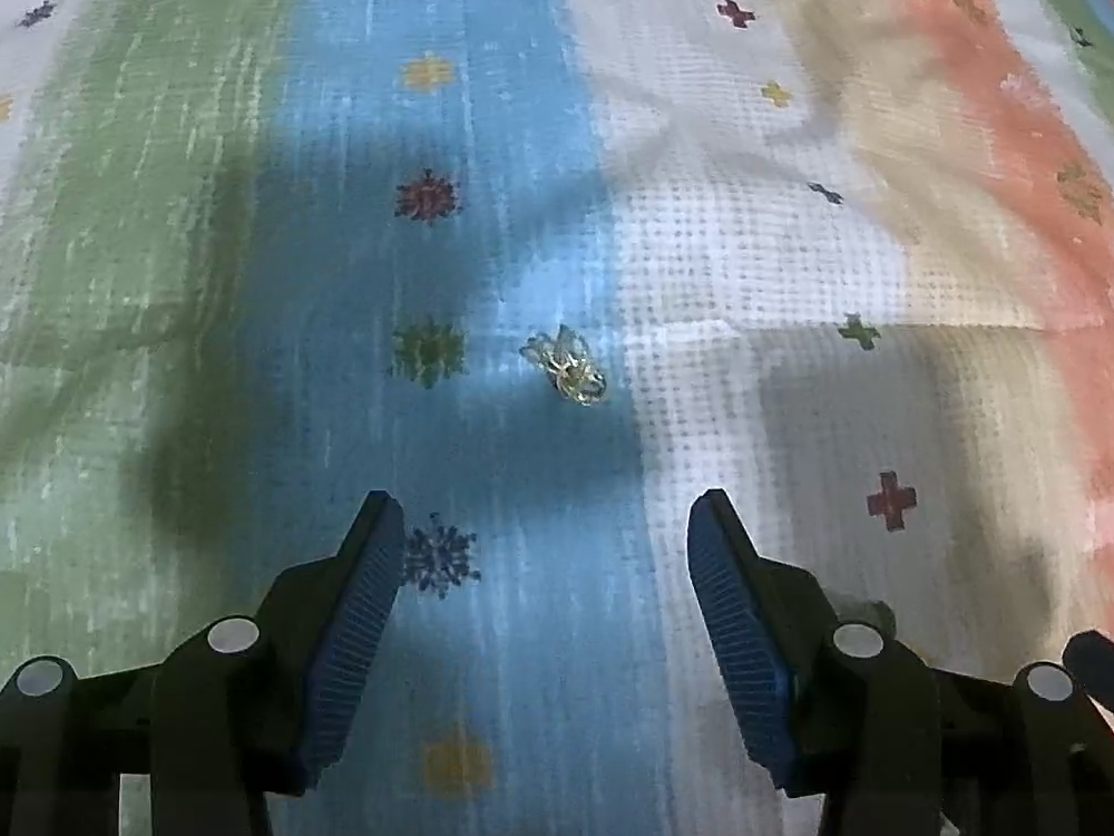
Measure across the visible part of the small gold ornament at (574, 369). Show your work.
True size: about 2.6 cm
Edge pixels: (540, 334), (603, 399)
Size in the image = sqrt((603 - 540)^2 + (399 - 334)^2) = 91 px
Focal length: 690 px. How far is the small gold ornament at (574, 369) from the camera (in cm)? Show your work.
Distance from the camera = focal length * true size / size in the image = 690 * 2.6 / 91 = 19.7 cm
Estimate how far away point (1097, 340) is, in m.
0.242
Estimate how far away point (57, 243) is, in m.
0.191
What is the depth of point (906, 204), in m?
0.245
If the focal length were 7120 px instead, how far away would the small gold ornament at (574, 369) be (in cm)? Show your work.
Distance from the camera = focal length * true size / size in the image = 7120 * 2.6 / 91 = 203.4 cm
